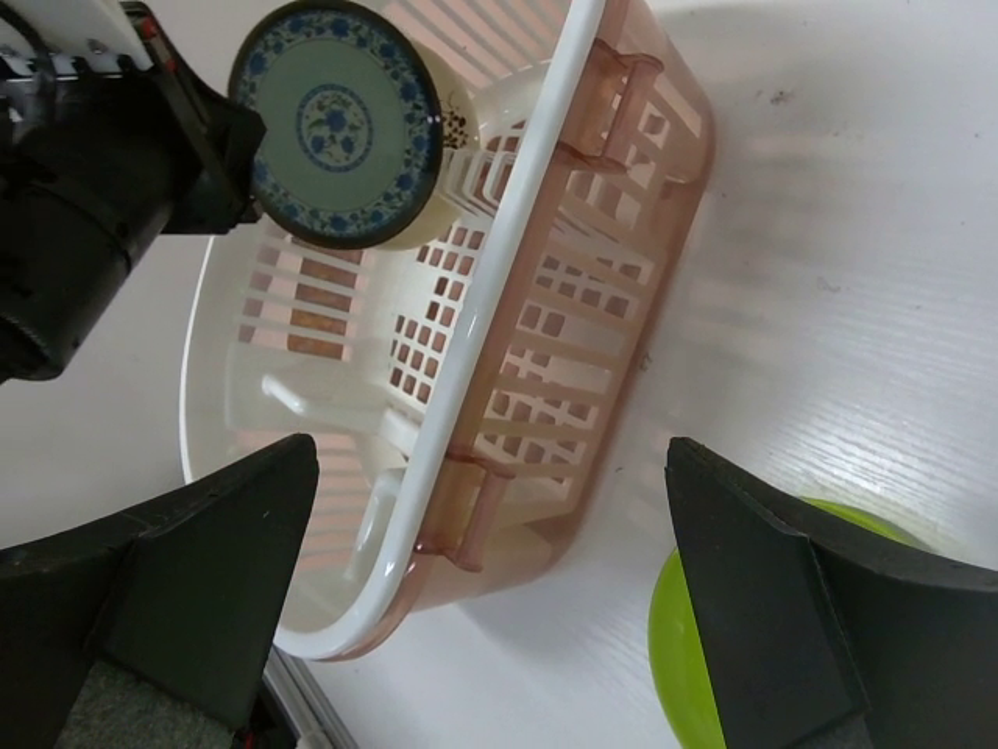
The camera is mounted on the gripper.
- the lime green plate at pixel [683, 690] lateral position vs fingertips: Right by 9 centimetres
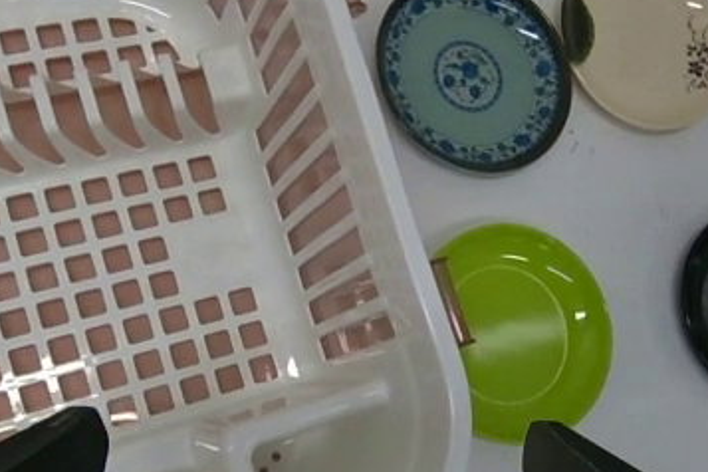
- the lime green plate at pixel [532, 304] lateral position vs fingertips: Right by 14 centimetres
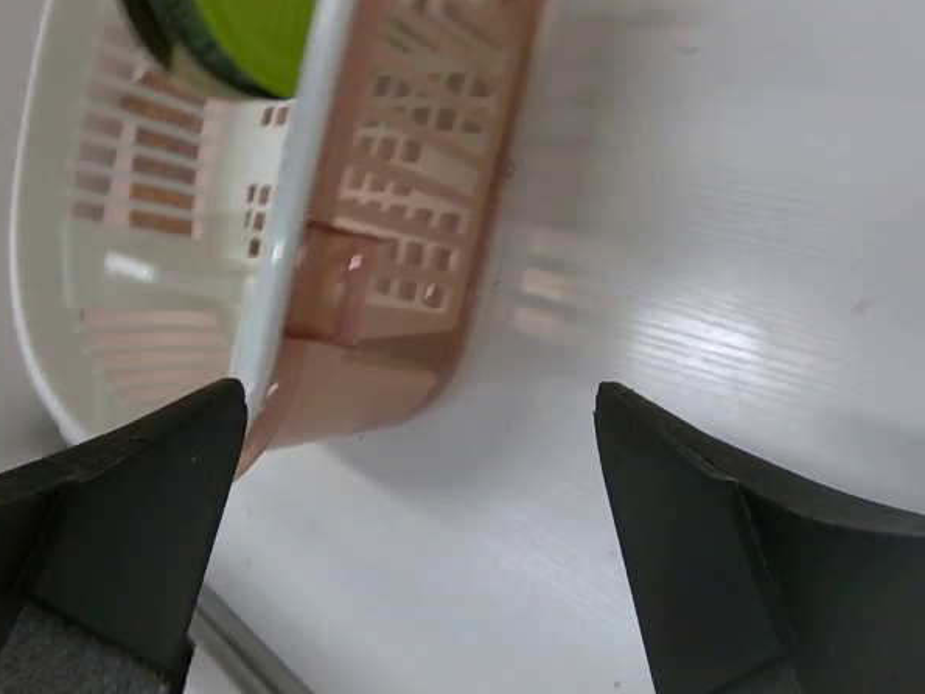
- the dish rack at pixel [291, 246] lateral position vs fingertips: Left by 5 centimetres
